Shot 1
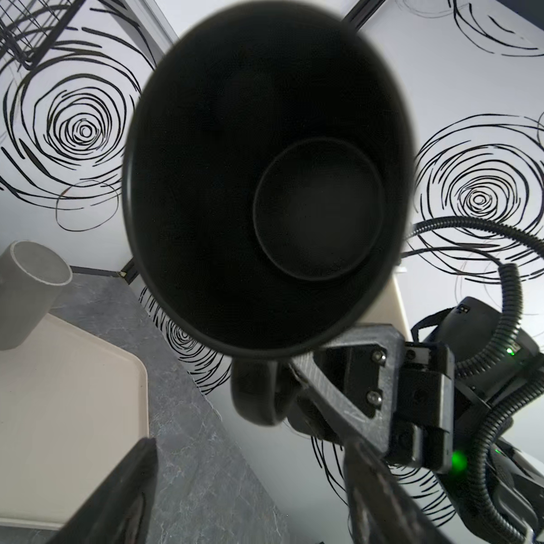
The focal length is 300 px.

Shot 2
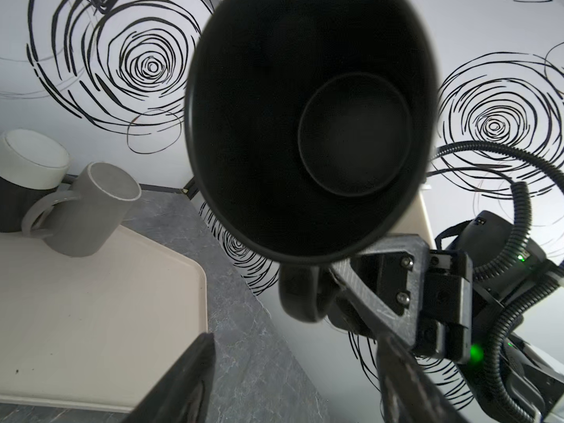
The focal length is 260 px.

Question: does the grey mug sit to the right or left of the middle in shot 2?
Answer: left

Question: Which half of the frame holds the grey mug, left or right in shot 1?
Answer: left

